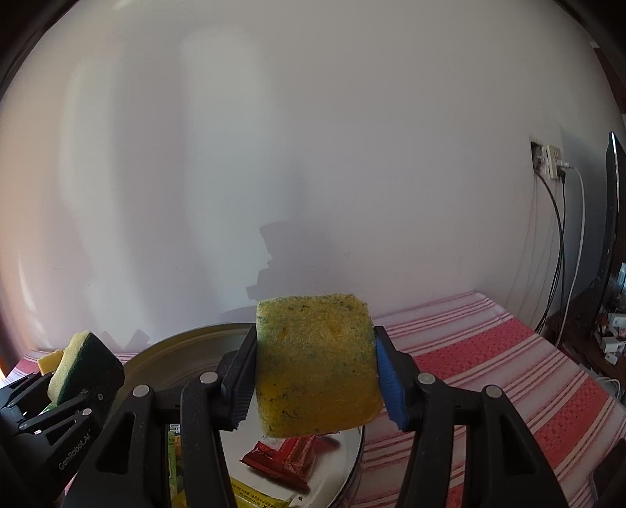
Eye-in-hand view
> Find the depth of the surface at (221,331). Report lengths in centimeters. Return JSON.
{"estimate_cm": 29.7}
> For this image, is the surface at (305,217) less than 16cm away from the camera? Return JSON.
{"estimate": false}
> How distant is the surface at (278,126) from the surface at (150,117), in centimeters? Return JSON.
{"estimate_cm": 19.9}
> Give me the range from the camera to the surface at (278,126). Report lengths in centimeters. Return JSON.
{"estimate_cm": 28.0}
> Is the surface at (362,115) at less than 10cm from the camera? Return JSON.
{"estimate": false}
